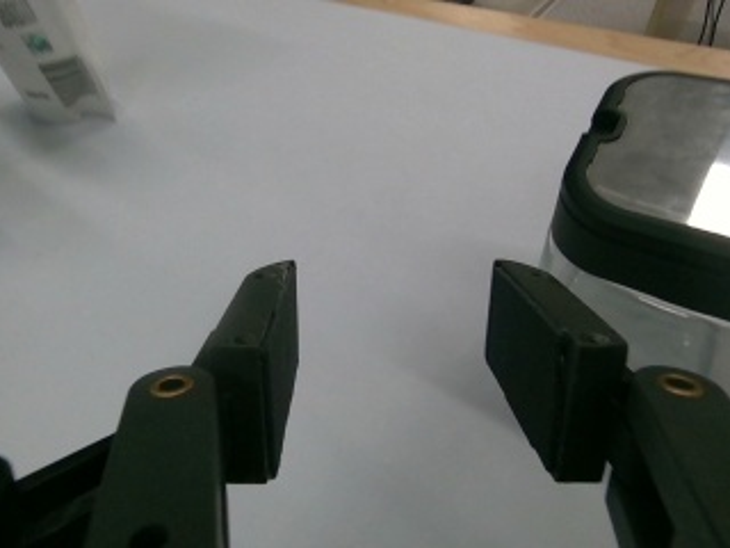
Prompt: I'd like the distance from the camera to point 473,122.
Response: 28.9cm.

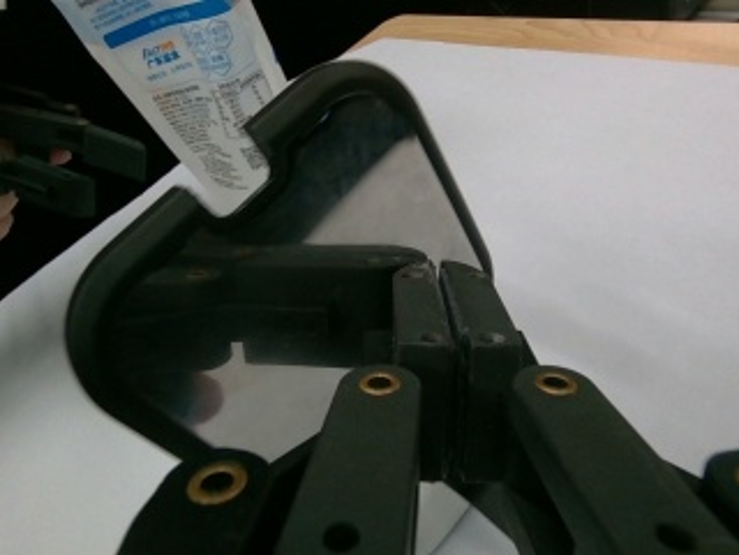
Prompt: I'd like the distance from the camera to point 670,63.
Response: 30.3cm.

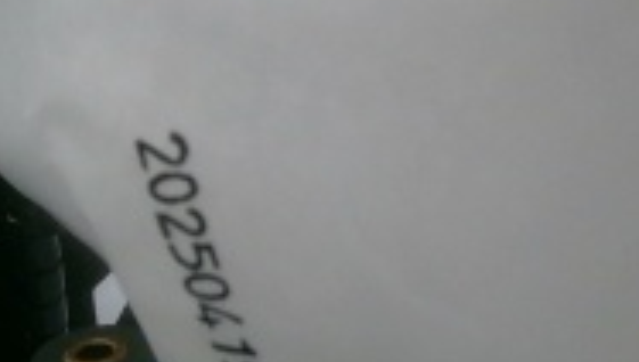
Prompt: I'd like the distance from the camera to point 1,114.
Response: 7.3cm.

